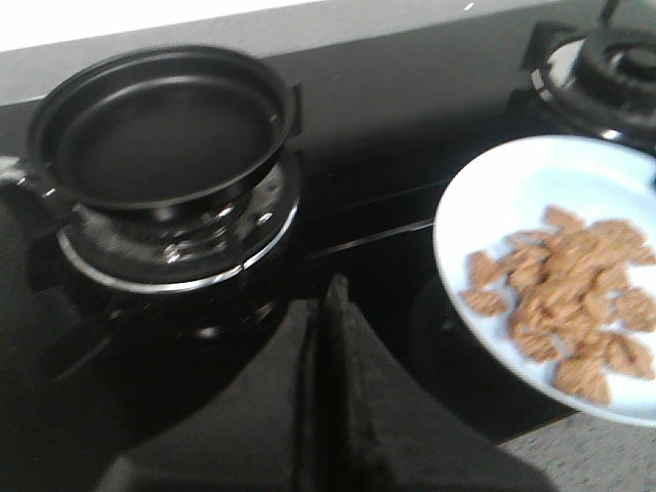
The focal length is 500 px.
Could you check if pixel (420, 162) is closer to the camera than 700 millimetres? Format: JSON

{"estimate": true}

how far away is pixel (599, 121) from the camera in this shot
In millimeters, please. Format: JSON

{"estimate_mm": 437}

Give me the range from the camera to pixel (150, 305). In millimeters, please. Format: JSON

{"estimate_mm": 327}

How far from the camera would you say pixel (237, 378) is? In millimeters, please. Format: JSON

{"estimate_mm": 84}

Find the depth of pixel (185, 276). In millimeters, please. Format: JSON

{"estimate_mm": 325}

Which is at less depth: pixel (158, 447) or pixel (597, 149)? Format: JSON

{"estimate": "pixel (158, 447)"}

So how far is pixel (597, 149) from pixel (420, 162)? In millimeters, please. Format: JSON

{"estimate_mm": 128}

